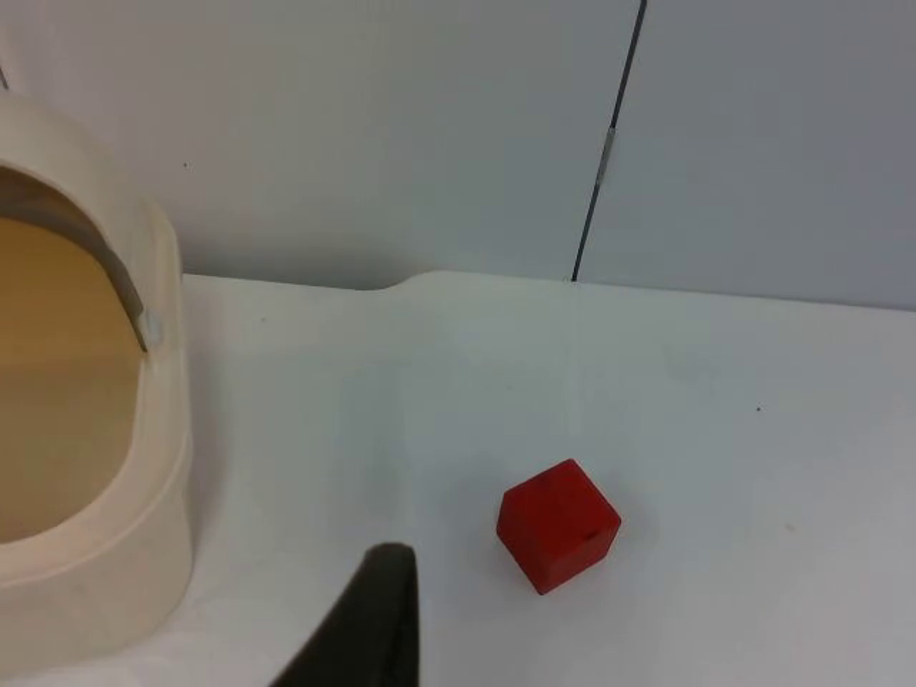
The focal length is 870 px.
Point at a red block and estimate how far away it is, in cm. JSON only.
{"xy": [558, 525], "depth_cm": 49.8}
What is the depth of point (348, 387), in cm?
62.1
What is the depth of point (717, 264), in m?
0.679
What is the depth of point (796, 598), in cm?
53.5
